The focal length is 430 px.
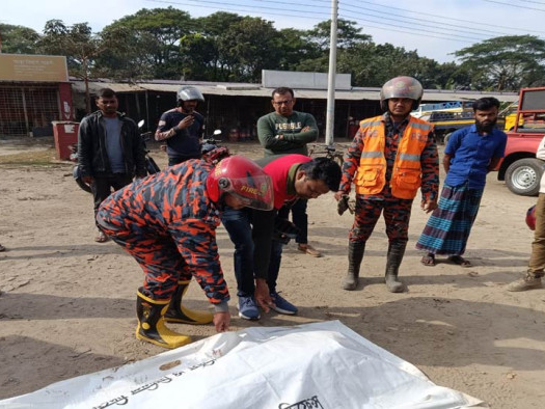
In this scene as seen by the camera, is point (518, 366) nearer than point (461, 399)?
No

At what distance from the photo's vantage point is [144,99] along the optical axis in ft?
61.7

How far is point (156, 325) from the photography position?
8.87 ft

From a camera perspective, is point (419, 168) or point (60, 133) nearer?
point (419, 168)

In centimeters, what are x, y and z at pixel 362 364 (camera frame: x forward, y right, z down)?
(215, 45, 79)

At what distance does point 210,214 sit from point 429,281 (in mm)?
2664

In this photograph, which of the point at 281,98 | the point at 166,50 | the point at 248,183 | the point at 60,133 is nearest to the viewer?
the point at 248,183

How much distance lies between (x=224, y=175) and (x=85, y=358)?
1.50 m

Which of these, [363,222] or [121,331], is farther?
[363,222]

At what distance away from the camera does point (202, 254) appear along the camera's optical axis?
2161 millimetres

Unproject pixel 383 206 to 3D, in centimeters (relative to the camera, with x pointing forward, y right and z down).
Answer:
(359, 91, 1)

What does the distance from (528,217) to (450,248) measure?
938 millimetres

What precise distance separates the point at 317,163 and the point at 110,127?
9.20 feet

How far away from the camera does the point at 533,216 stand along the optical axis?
4.51 metres

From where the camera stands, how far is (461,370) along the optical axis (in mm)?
2610

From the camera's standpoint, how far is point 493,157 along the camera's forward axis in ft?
13.7

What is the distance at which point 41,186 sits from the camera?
8.17 metres

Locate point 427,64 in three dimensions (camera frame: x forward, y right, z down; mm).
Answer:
(41956, 14822, -13419)

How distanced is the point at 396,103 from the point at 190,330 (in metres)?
2.32

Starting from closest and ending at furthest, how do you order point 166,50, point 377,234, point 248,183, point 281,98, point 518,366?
point 248,183, point 518,366, point 281,98, point 377,234, point 166,50

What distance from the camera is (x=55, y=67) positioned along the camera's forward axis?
50.5 ft

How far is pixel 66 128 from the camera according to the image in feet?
37.6

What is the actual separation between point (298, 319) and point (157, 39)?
111ft
